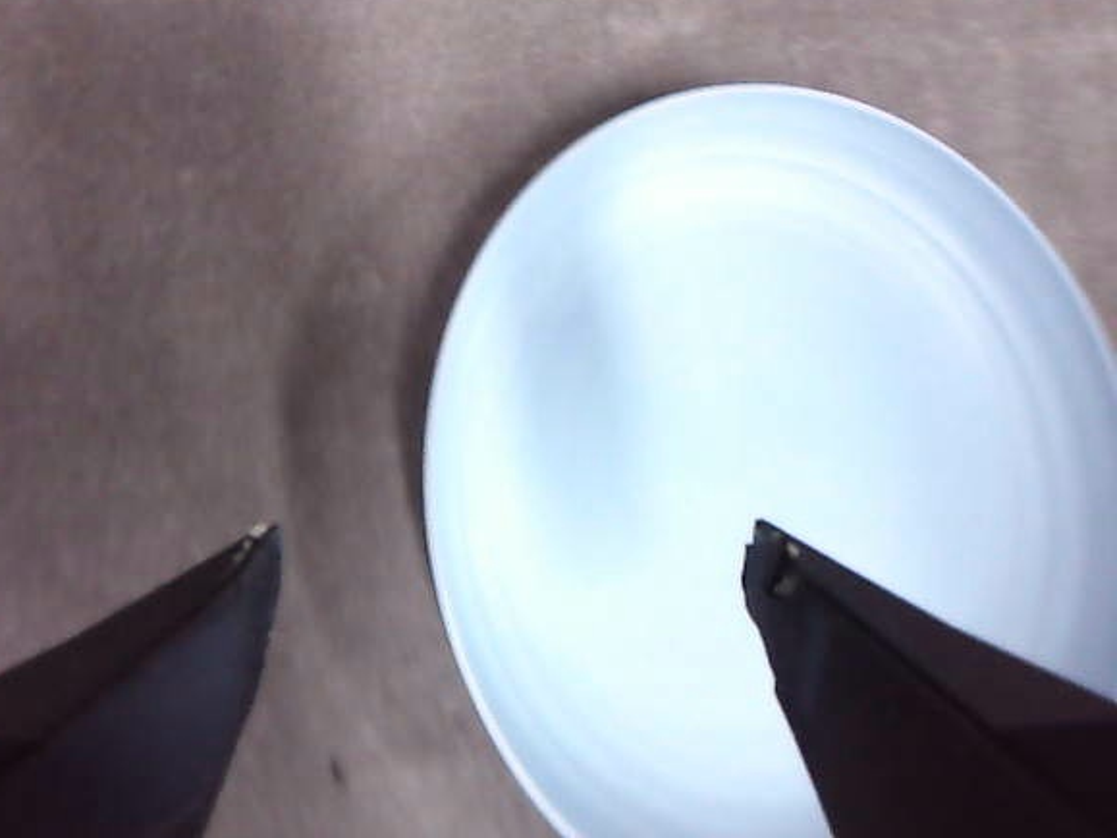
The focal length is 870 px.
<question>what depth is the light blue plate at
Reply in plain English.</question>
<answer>Close to 0.239 metres.</answer>
